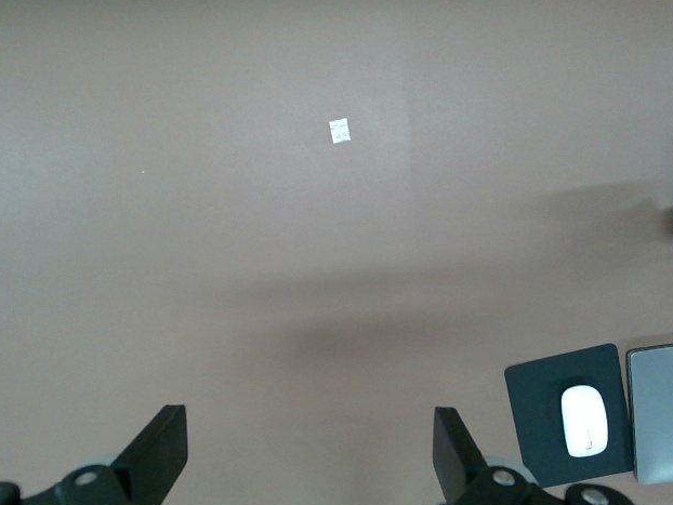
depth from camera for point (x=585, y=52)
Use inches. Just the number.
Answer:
20.9
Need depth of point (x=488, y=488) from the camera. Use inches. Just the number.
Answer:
3.9
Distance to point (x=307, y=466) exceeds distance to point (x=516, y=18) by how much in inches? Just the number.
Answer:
4.4
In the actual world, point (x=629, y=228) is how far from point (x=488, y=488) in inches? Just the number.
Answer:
23.4
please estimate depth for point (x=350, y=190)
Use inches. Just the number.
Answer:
22.6
